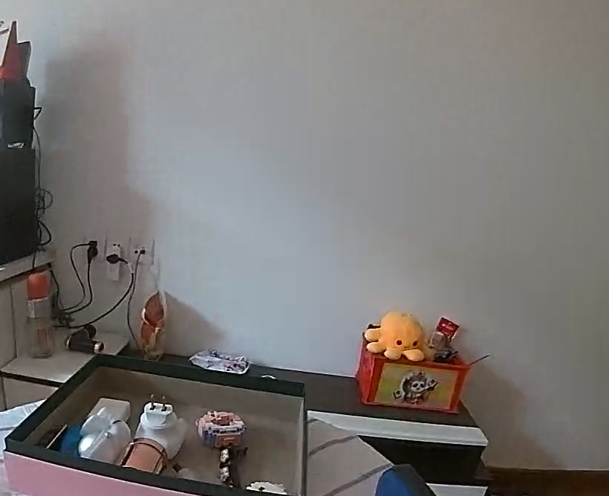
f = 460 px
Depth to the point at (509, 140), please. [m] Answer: 1.48
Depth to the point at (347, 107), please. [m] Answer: 1.44
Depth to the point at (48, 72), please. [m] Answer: 1.36
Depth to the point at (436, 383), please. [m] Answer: 1.33
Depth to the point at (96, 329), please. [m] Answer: 1.45
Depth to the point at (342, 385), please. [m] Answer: 1.44
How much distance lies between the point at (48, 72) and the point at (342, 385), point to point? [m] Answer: 1.47
